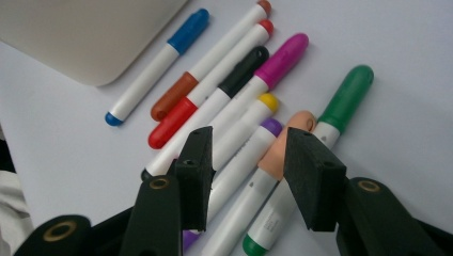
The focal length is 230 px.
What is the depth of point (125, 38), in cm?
20.9
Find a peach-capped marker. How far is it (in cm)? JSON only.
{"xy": [274, 157], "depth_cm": 14.6}
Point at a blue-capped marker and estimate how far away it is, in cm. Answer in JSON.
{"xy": [160, 59], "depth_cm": 20.9}
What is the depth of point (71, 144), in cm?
22.8
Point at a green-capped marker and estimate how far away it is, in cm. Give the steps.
Location: (344, 98)
Opposite edges: (337, 91), (359, 104)
Apparent size = √((359 - 337)² + (104 - 91)²) = 26 px
Physical size ≈ 1.5 cm
Depth = focal length · physical size / apparent size = 230 · 1.5 / 26 = 13.3 cm
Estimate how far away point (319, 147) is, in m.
0.081
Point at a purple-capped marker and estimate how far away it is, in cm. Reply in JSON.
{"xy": [251, 146], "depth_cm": 15.4}
